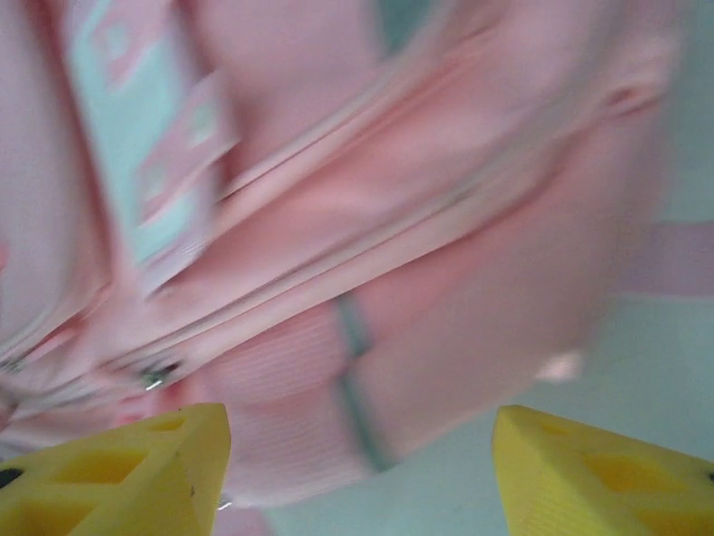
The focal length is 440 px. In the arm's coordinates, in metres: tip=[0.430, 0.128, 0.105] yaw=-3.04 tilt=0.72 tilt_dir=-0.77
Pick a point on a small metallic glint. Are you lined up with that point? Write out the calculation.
Small metallic glint: pixel (157, 375)
Where the gripper would land, going straight down: (449, 378)
Offset right in the picture ≈ -0.116 m
Offset up in the picture ≈ -0.006 m
Picture right, in the arm's axes = (cos(yaw), sin(yaw)) = (cos(-3.04), sin(-3.04)) = (-0.995, -0.101)
Picture up, in the arm's axes = (-sin(yaw), cos(yaw)) = (0.101, -0.995)
Move = offset right × picture right + offset up × picture up = -0.116 × (-0.995, -0.101) + (-0.006) × (0.101, -0.995) = (0.115, 0.018) m
Target = tip + move = (0.430, 0.128) + (0.115, 0.018) = (0.545, 0.146) m
Length of the move = √(0.115² + 0.018²) = 0.116 m
Lined up (within 0.02 m)? 0.116 ≥ 0.02, so no
